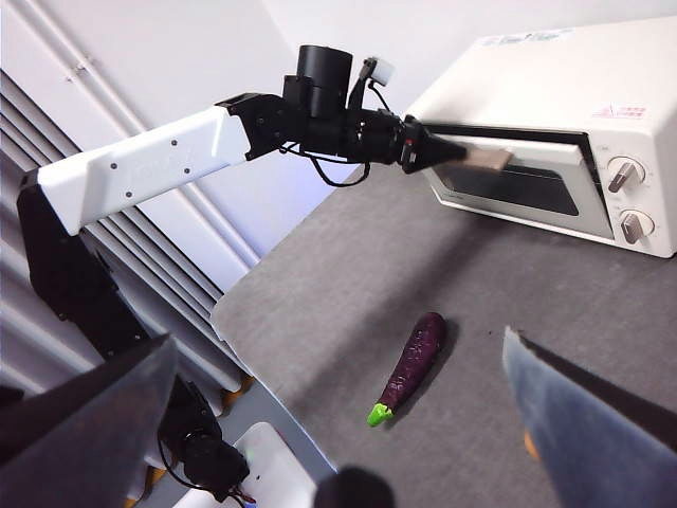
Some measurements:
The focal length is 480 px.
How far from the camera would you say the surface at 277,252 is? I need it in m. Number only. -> 1.010
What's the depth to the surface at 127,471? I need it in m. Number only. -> 0.104
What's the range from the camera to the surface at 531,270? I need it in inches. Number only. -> 25.7
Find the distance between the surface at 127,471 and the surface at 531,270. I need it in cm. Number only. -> 62.6
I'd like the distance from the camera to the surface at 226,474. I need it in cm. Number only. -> 62.1
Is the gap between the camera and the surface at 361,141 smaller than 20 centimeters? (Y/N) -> N.
